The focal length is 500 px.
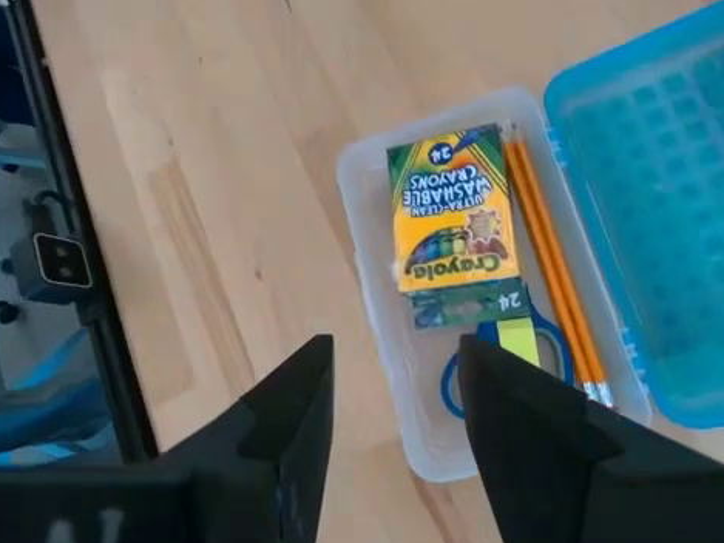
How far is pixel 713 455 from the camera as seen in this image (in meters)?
0.28

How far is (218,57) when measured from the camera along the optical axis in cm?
41.8

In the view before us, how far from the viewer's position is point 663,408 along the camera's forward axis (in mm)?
276

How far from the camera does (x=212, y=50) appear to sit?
421 millimetres

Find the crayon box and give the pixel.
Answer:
(454, 204)

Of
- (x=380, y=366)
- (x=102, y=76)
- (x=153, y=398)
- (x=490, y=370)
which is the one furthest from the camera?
(x=102, y=76)

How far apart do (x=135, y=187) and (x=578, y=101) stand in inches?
13.63

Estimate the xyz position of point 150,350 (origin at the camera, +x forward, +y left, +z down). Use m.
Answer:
(0.383, 0.165, 0.062)

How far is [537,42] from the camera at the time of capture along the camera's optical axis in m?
0.35

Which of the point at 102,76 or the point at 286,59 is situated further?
the point at 102,76

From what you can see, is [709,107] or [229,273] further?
[229,273]

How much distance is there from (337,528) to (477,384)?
274 mm

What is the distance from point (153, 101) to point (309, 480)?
1.423 ft

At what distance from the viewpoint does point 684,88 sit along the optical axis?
30.6 centimetres

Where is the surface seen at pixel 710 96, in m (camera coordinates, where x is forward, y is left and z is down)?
(0.300, -0.207, -0.104)

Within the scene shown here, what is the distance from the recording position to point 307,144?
380 millimetres

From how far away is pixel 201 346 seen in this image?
37.2 centimetres

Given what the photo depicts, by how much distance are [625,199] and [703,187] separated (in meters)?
0.04
